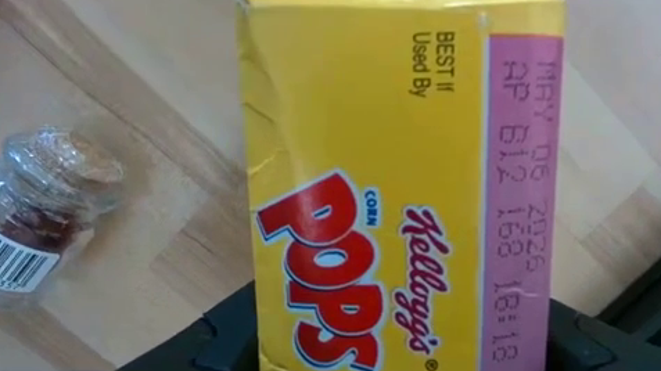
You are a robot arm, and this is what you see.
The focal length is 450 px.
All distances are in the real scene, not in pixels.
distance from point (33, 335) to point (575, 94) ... 24.2 centimeters.
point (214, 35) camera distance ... 17.2 centimeters.
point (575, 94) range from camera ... 17.4 centimeters.
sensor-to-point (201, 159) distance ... 17.8 centimeters.
